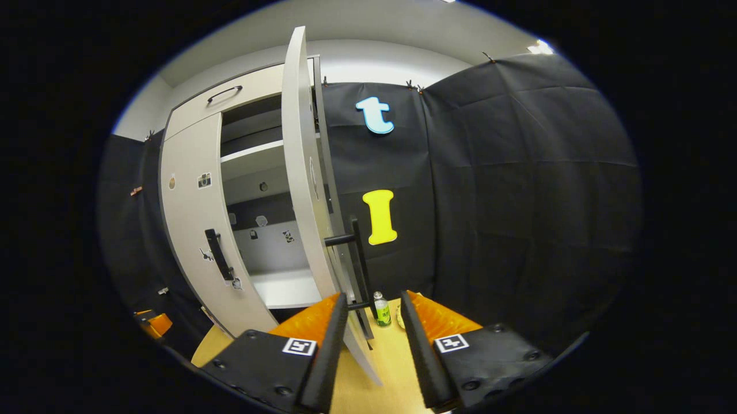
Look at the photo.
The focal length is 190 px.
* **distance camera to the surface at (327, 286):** 0.151 metres
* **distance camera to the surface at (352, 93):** 0.929 metres
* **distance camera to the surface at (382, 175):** 1.002 metres
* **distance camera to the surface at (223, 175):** 0.485 metres
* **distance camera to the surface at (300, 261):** 0.683 metres
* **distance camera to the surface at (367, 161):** 0.977 metres
